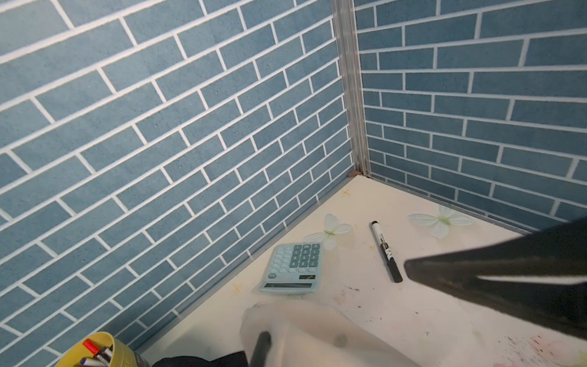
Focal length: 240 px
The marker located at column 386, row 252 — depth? 50.0 cm
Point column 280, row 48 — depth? 52.2 cm
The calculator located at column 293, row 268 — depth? 51.6 cm
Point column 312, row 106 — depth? 62.1 cm
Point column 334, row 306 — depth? 45.3 cm
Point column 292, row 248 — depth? 56.9 cm
